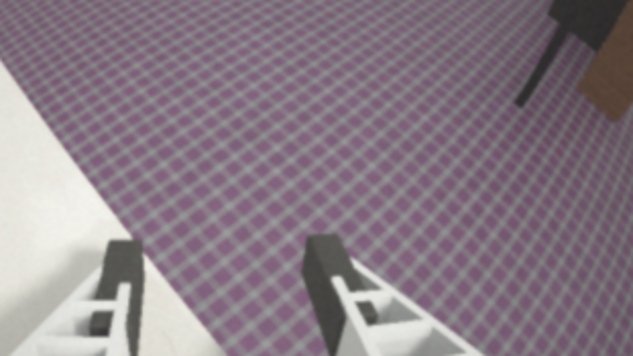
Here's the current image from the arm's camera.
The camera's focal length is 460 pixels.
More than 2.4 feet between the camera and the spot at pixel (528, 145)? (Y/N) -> Y
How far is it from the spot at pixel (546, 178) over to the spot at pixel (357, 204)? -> It comes to 2.1 feet.
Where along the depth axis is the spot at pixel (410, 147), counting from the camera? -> The camera is 4.3 feet from the spot at pixel (410, 147).
